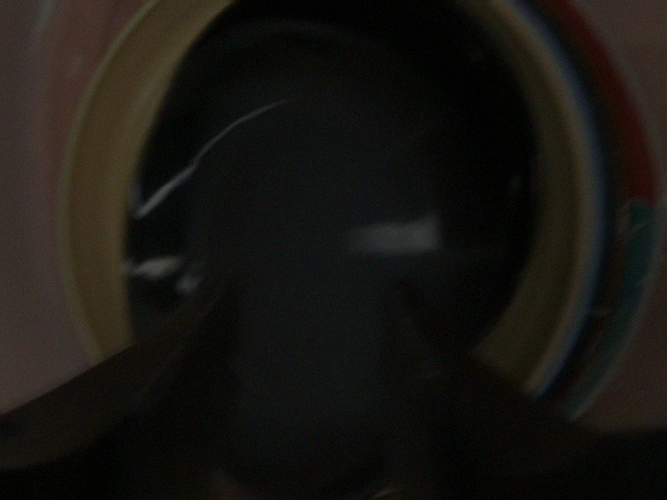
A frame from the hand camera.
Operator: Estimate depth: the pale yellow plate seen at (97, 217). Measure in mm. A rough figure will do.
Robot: 304 mm
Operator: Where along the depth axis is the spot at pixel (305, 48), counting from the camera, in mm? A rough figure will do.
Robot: 253 mm
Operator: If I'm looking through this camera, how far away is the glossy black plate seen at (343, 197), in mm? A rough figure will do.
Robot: 250 mm
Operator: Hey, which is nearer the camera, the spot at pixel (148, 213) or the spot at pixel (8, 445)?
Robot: the spot at pixel (8, 445)
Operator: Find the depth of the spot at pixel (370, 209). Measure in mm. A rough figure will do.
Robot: 249 mm
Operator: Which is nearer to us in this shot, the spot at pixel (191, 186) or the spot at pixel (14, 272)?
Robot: the spot at pixel (191, 186)
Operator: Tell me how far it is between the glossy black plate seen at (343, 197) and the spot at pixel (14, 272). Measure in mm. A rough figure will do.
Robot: 238 mm
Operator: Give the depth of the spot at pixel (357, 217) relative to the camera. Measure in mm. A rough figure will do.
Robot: 250 mm
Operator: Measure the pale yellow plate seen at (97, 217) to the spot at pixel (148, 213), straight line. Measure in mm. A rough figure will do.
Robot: 33 mm
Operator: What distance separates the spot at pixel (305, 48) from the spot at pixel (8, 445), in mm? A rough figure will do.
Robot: 202 mm
